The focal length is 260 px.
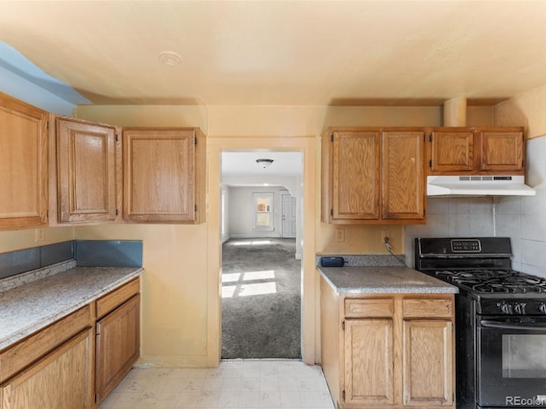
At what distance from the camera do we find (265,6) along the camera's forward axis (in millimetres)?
1124

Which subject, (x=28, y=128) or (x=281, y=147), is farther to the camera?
(x=281, y=147)

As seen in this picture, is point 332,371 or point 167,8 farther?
point 332,371

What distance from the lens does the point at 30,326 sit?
1.13 metres

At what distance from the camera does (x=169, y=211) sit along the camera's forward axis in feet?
6.50

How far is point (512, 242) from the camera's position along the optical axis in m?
2.22

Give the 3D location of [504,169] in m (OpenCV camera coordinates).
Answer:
(1.74, -0.27, 2.04)

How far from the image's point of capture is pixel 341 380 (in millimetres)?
1697

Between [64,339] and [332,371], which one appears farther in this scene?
[332,371]

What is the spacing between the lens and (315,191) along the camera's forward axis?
91.5 inches

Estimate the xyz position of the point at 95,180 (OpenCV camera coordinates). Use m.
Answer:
(-1.30, -0.18, 1.81)

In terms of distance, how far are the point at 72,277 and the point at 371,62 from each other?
8.42 ft

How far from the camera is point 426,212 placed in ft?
6.86

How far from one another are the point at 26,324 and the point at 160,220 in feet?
3.20

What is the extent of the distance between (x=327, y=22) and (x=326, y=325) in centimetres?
205

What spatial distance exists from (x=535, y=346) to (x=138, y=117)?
3274 mm

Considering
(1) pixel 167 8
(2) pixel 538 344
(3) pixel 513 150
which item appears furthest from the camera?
(3) pixel 513 150

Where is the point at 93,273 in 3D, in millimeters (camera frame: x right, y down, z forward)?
(-1443, 551, 1993)

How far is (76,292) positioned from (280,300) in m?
2.86

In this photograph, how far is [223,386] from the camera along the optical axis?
202cm

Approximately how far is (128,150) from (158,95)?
512 mm

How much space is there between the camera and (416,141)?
202 centimetres

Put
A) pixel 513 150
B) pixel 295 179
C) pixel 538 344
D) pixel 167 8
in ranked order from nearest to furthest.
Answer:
pixel 167 8 → pixel 538 344 → pixel 513 150 → pixel 295 179
